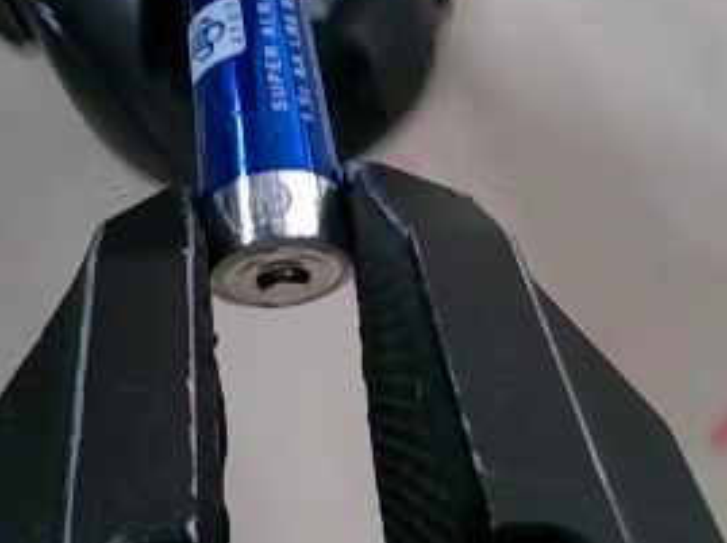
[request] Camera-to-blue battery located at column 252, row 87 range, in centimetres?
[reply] ~10.7 cm
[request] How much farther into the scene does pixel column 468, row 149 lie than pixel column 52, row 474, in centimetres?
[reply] ~9.6 cm
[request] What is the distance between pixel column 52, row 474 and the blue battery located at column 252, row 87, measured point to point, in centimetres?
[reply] ~5.5 cm
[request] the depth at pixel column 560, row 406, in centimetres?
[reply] ~6.9 cm
